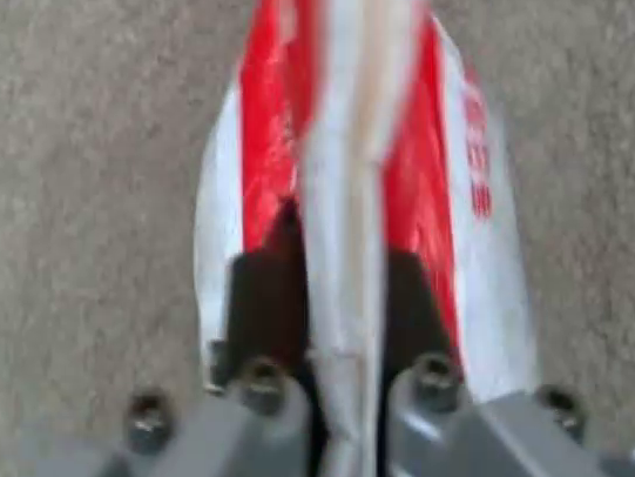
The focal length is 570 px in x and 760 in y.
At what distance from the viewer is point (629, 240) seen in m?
0.16

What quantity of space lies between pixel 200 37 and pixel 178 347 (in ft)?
0.23

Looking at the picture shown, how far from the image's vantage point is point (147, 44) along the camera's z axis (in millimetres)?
175

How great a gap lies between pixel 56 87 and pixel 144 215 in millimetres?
44

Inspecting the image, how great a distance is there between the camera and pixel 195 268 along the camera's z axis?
0.15 meters

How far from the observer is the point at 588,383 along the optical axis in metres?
0.16

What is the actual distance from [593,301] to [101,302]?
0.14m

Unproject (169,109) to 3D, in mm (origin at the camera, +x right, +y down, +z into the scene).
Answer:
(-45, -29, 172)

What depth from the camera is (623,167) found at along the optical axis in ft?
0.55

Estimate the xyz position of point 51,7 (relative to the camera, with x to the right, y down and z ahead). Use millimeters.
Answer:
(-86, -56, 178)

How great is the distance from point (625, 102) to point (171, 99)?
131mm

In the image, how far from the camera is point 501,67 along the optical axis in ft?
0.57

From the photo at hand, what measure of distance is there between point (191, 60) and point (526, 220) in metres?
0.10

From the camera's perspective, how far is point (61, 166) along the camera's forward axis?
169mm

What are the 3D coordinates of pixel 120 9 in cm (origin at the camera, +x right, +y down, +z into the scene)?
(-6.3, -5.5, 17.7)

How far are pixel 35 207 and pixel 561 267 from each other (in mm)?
153

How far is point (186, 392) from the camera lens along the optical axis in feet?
0.52

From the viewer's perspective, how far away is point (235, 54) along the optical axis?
0.17 meters
